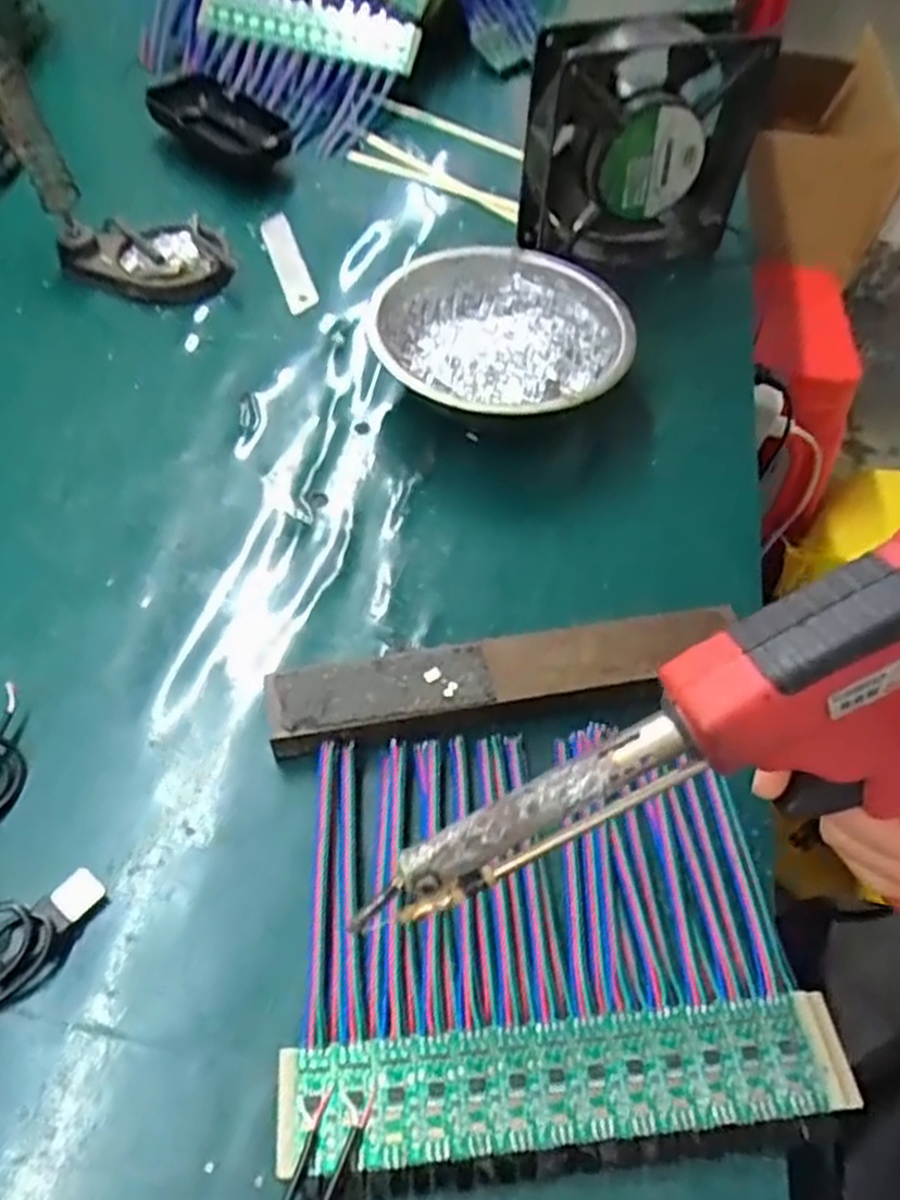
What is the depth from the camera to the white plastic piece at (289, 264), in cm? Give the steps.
Opposite edges: (269, 217), (306, 311)
Actual size across the line of sight ≈ 6.2 cm
Size in pixels = √((306 - 269)² + (311 - 217)²) = 101 px
Focal length ≈ 840 px
Distance from the camera = focal length · actual size / size in pixels = 840 · 6.2 / 101 = 51.6 cm
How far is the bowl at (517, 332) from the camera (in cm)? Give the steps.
Opposite edges: (366, 332), (635, 332)
Actual size across the line of sight ≈ 13.7 cm
Size in pixels = 635 - 366 = 269 px
Distance from the camera = focal length · actual size / size in pixels = 840 · 13.7 / 269 = 42.8 cm
